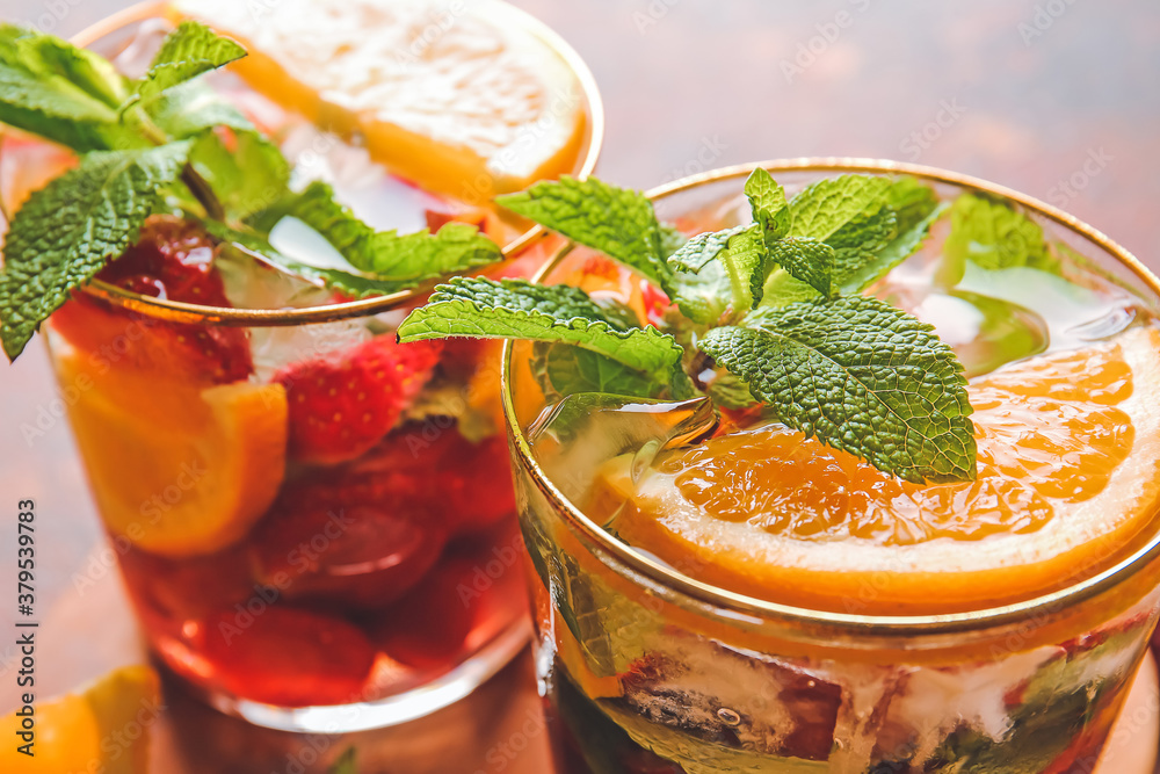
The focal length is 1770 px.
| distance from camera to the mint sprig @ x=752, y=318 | 8.6 inches |
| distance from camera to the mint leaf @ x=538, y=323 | 8.2 inches |
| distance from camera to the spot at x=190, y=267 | 9.7 inches |
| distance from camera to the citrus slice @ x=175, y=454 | 9.7 inches |
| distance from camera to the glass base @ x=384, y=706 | 10.8 inches |
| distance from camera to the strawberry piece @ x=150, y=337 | 9.4 inches |
